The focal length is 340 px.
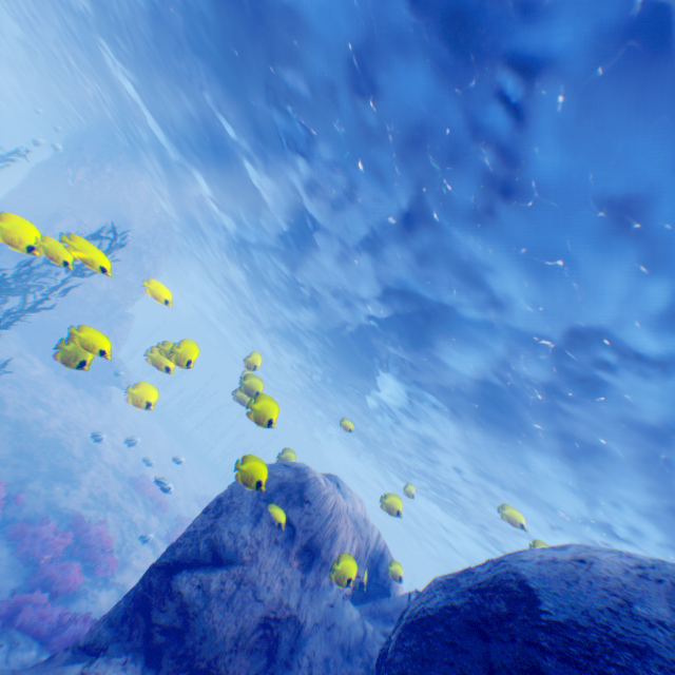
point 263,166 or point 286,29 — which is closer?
point 286,29

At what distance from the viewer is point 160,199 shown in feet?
81.5

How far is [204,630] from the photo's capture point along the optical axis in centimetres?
513

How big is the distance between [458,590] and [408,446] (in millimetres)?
18550

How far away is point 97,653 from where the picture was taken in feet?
16.8

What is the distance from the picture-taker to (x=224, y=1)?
28.6 feet

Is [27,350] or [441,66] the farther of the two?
[27,350]

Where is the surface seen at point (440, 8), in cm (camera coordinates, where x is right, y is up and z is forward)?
(172, 550, 565)

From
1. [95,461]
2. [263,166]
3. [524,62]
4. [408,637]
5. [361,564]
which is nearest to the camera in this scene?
[408,637]

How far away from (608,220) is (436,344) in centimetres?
686

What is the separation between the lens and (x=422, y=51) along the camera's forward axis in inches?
247

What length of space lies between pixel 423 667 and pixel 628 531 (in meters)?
11.9

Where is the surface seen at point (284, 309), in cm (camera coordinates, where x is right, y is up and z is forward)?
(-344, 180, 2178)

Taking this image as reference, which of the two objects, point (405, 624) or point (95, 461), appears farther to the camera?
point (95, 461)

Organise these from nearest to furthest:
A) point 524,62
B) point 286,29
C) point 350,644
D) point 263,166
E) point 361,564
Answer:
point 524,62 → point 350,644 → point 361,564 → point 286,29 → point 263,166

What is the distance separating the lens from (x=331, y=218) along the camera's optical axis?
11688 mm

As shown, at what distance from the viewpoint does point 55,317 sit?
948 inches

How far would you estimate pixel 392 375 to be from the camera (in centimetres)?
1684

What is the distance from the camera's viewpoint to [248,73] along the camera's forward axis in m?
9.81

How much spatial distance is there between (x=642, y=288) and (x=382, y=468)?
30340mm

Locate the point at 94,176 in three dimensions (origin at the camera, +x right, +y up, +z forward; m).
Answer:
(-16.12, 10.66, 22.38)

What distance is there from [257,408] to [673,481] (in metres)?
11.0

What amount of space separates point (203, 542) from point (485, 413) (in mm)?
10977
